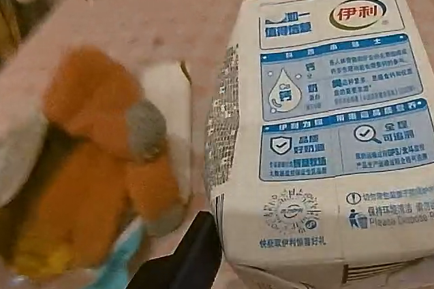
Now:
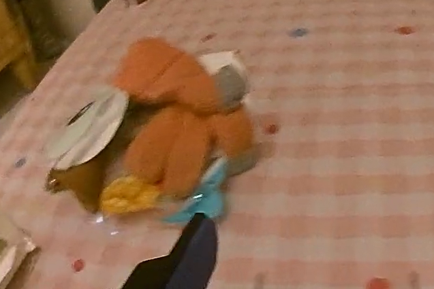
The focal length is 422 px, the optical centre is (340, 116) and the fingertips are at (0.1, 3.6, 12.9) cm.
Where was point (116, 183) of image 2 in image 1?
[28, 237]
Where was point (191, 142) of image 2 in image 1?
[103, 198]
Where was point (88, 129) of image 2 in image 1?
[4, 167]
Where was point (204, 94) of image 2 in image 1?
[116, 140]
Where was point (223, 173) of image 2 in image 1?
[137, 240]
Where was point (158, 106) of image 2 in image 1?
[78, 142]
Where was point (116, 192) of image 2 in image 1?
[29, 248]
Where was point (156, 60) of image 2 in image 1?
[83, 82]
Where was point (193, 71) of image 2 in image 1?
[116, 101]
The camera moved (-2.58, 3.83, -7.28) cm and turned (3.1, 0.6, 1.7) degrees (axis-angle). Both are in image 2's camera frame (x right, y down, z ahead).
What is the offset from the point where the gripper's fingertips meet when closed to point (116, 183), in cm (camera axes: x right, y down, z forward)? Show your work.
Same point in image 1: (28, 237)
Lens distortion: too large to triangulate
Estimated depth ≈ 25.1 cm
Right of the camera ≈ -15.0 cm
Down from the camera ≈ 4.5 cm
Offset = (right, down, depth) - fingertips = (-15.0, 4.5, 25.1) - (0.1, 3.6, 12.9) = (-15.1, 0.9, 12.2) cm
If I closed now, would that point be between the fingertips? no
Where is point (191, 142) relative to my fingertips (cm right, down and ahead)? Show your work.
Same point in image 1: (103, 198)
Lens distortion: too large to triangulate
Estimated depth ≈ 25.5 cm
Right of the camera ≈ -9.4 cm
Down from the camera ≈ 1.6 cm
Offset = (right, down, depth) - fingertips = (-9.4, 1.6, 25.5) - (0.1, 3.6, 12.9) = (-9.5, -2.0, 12.6) cm
If I closed now, would that point be between the fingertips? no
